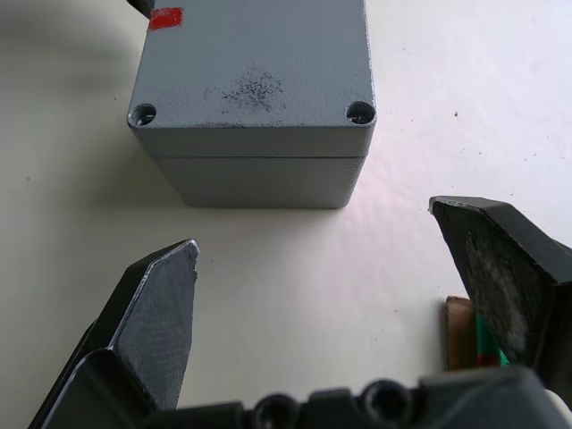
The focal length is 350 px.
Query: I need the actual distance from the point at (347, 267) to the point at (92, 334), not the on-screen one.
A: 17.9 cm
B: 9.6 cm
Result: B
Query: I need the actual distance from the point at (531, 205) to the point at (564, 388), not the on-screen one.
A: 16.5 cm
B: 11.3 cm
C: 5.3 cm
D: 7.8 cm
Result: B
Query: I need the actual distance from the point at (337, 124) to the point at (546, 37), not the on-screen one.
A: 18.3 cm
B: 8.9 cm
C: 4.3 cm
D: 37.6 cm
Result: A
Query: Which is nearer to the camera, would you say: the point at (546, 37) or the point at (564, 388)?
A: the point at (546, 37)
B: the point at (564, 388)
Result: B
Query: Range to the point at (531, 205)?
A: 15.0 cm
B: 22.1 cm
Result: A
Query: So how far away from us is the point at (92, 334) in this picture?
A: 47.0 cm
B: 24.0 cm
C: 12.2 cm
D: 6.2 cm
Result: D
Query: what is distance of the point at (333, 99) to the camera
A: 5.5 cm
B: 31.7 cm
C: 9.9 cm
D: 17.7 cm
Result: C
Query: Can you tell if the point at (337, 124) is closer to the camera than the point at (347, 267)?
A: Yes
B: No
Result: A
